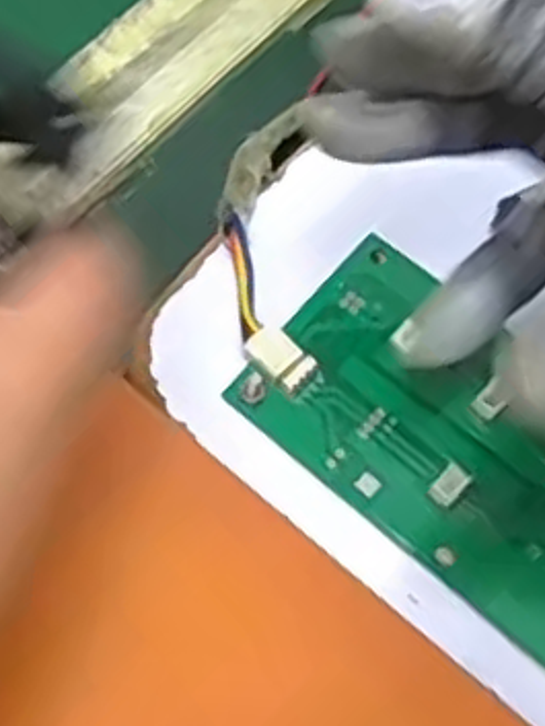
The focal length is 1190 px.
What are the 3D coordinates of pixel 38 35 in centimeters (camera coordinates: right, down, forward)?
(-11.6, -16.2, 56.6)

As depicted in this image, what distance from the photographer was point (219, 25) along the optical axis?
388 millimetres

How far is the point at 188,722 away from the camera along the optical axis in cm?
27.7

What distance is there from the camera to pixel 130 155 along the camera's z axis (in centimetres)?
36.9

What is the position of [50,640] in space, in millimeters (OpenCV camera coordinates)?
(-50, 61, 275)

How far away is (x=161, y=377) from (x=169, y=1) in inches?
5.74

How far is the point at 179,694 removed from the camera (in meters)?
0.278

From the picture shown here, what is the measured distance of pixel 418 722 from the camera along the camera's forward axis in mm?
282

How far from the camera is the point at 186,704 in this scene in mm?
278

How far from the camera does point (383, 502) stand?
1.020 ft

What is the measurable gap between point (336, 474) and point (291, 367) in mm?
29

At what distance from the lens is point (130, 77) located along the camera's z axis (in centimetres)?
37.7

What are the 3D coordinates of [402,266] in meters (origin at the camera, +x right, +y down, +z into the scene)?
(0.036, -0.027, 0.334)

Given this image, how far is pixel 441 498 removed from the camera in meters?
0.306

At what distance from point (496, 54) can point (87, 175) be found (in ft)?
0.544
